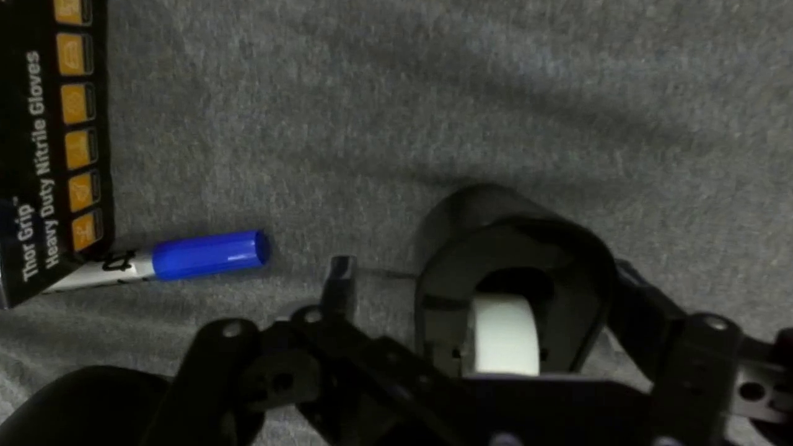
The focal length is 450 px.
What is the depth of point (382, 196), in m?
0.20
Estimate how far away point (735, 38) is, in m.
0.18
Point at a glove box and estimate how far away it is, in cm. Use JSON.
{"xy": [56, 142], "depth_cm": 16.7}
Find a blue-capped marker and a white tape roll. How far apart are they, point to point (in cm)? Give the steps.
Blue-capped marker: pixel (207, 255), depth ≈ 20.1 cm
White tape roll: pixel (505, 337), depth ≈ 14.8 cm
Offset across the image ≈ 12.1 cm
Depth offset = 20.1 − 14.8 = 5.3 cm
Total distance = √(offset across the image² + depth offset²) = √(12.1² + 5.3²) = 13.2 cm
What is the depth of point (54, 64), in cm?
15.9
